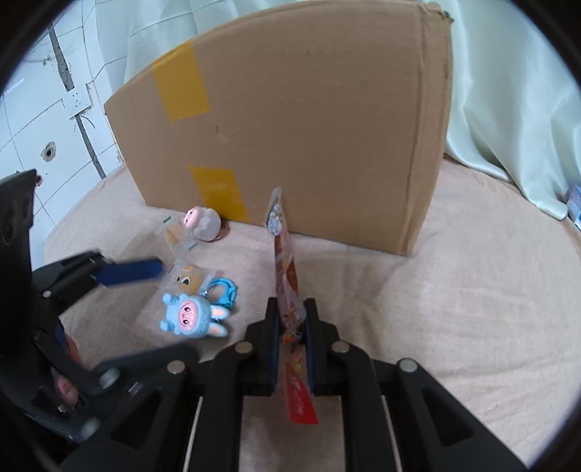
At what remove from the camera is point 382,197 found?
0.12 m

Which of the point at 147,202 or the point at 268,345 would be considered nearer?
the point at 268,345

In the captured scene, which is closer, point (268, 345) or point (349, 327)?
point (268, 345)

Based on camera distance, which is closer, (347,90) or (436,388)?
(436,388)

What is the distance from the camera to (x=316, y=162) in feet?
0.41

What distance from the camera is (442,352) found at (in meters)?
0.10

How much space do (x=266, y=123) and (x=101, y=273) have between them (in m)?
0.14

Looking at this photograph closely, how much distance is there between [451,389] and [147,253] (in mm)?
280

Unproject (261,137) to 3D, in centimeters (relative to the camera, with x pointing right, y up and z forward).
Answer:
(-1.9, 6.9, 12.6)

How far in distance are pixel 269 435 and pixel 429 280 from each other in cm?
14.1

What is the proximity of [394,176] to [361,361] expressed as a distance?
0.10 metres

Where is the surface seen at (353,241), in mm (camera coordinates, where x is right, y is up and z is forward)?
(46, 4, 163)

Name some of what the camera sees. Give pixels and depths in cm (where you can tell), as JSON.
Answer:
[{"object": "blue ring", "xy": [223, 291]}, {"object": "long snack packet", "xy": [284, 269]}, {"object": "pale curtain", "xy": [508, 91]}, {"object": "orange bear", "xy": [186, 278], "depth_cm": 15.1}]

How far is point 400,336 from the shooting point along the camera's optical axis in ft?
0.38

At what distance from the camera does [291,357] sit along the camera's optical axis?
107mm

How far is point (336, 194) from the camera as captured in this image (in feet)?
0.45

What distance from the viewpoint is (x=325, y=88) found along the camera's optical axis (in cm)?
8.9

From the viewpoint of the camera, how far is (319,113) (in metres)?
0.10
